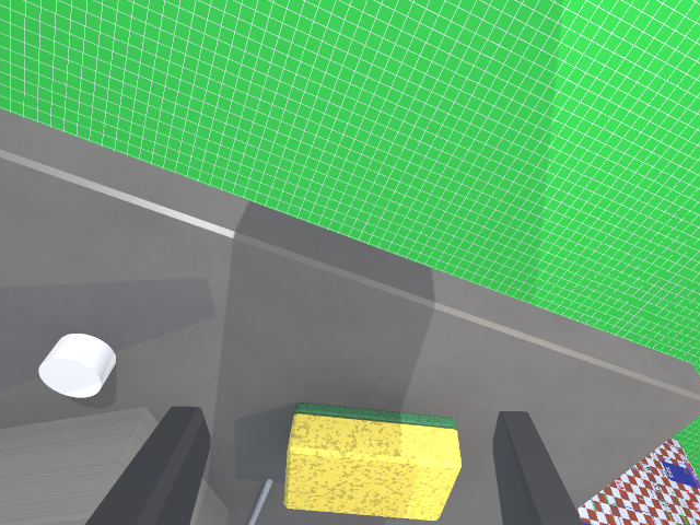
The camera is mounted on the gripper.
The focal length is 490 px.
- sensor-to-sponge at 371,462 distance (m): 0.241
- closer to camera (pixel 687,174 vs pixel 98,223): pixel 98,223
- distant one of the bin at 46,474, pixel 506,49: pixel 506,49
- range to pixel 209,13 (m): 1.006
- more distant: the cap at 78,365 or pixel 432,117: pixel 432,117
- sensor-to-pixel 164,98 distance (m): 1.115
